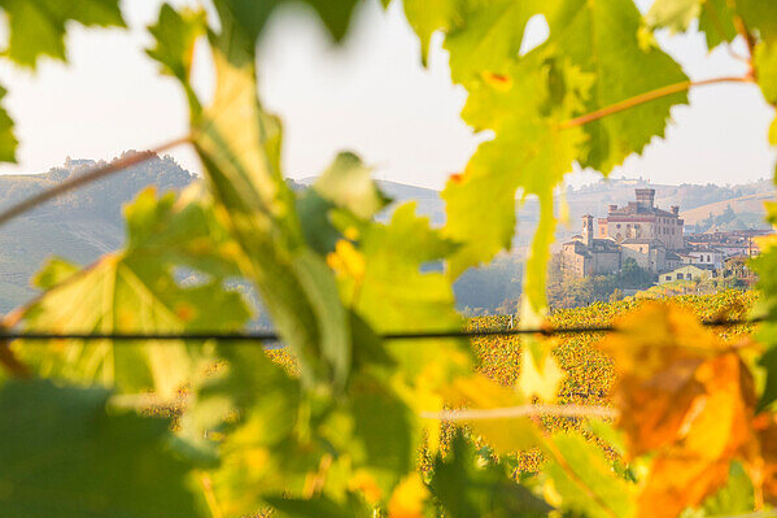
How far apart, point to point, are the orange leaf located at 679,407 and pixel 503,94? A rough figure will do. 183 millimeters
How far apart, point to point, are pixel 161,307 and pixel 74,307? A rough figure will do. 31 millimeters
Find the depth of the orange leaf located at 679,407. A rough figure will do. 452 millimeters
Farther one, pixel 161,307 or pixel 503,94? pixel 503,94
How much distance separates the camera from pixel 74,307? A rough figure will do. 396 millimeters
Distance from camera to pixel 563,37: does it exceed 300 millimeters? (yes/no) yes
